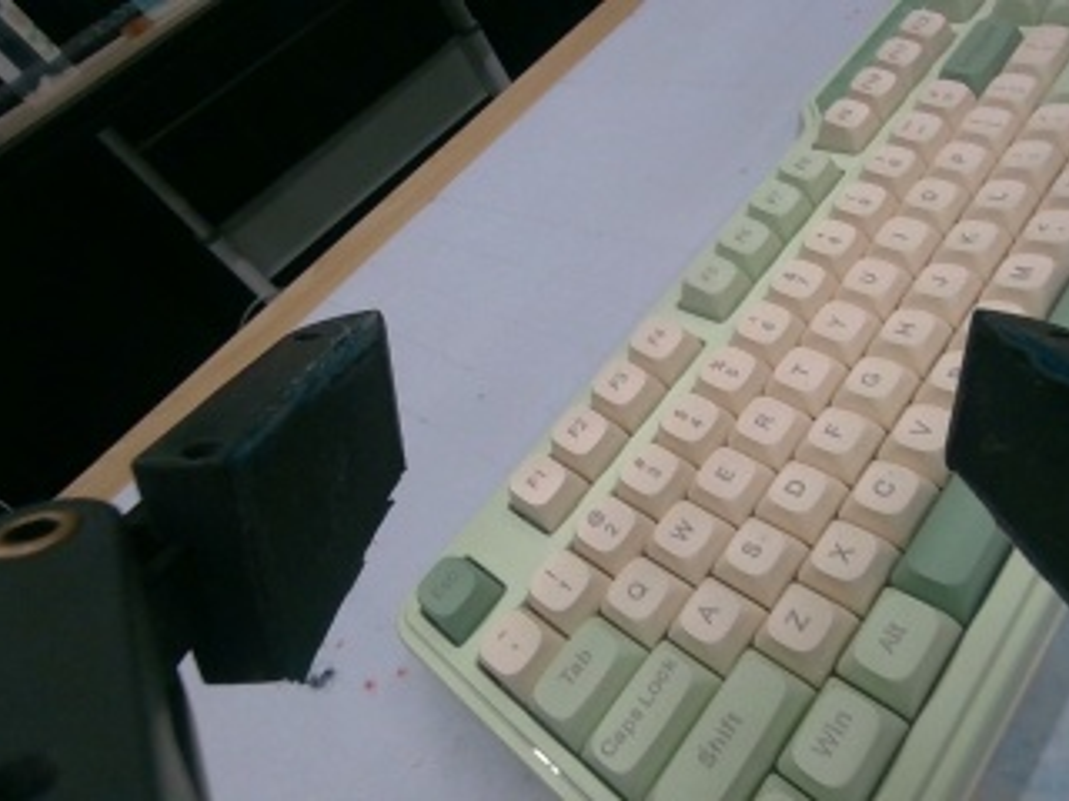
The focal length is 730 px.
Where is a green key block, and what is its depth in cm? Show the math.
Position in the image: (459, 592)
Edges: (427, 574), (482, 617)
Size in the image = √((482 - 427)² + (617 - 574)²) = 70 px
Real size ≈ 1.9 cm
Depth = focal length × real size / size in the image = 730 × 1.9 / 70 = 19.8 cm
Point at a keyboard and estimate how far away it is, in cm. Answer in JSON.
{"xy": [733, 612], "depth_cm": 16.5}
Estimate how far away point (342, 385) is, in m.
0.087
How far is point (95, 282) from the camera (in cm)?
141.4
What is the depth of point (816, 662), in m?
0.154
